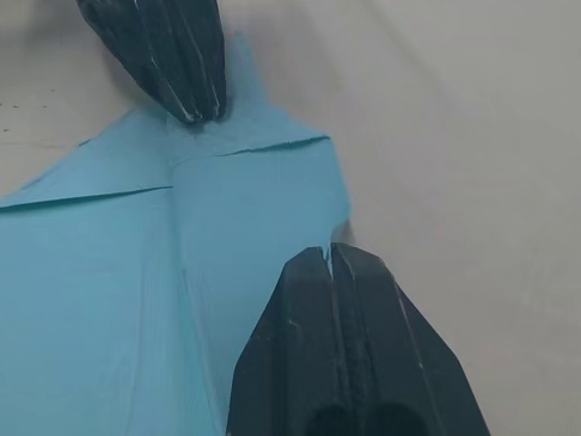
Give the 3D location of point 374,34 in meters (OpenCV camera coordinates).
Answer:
(0.033, -0.071, 0.179)

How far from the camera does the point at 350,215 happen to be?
120mm

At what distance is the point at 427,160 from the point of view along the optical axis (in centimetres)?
13.7

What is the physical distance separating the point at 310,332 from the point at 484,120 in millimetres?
116

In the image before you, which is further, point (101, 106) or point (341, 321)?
point (101, 106)

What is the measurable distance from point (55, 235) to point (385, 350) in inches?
3.27

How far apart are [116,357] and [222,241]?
1.32 inches

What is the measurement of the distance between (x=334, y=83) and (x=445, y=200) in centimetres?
5.7

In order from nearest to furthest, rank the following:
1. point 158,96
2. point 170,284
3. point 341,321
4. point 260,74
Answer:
point 341,321 → point 170,284 → point 158,96 → point 260,74

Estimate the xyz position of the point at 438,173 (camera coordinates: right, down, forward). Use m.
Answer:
(0.042, -0.013, 0.134)

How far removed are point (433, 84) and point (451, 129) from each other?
24mm

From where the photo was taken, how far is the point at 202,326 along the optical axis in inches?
3.75

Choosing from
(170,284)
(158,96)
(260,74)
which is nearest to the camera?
(170,284)

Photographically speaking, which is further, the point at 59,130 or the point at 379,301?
the point at 59,130

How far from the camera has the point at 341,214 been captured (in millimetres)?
117

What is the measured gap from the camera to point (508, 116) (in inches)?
6.10

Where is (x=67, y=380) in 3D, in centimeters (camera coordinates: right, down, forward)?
(-4.3, 3.1, 8.9)

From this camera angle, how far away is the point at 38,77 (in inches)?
5.74

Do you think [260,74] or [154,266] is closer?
[154,266]

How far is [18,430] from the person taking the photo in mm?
83

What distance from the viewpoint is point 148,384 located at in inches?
3.50

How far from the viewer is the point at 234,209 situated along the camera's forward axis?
0.115 metres
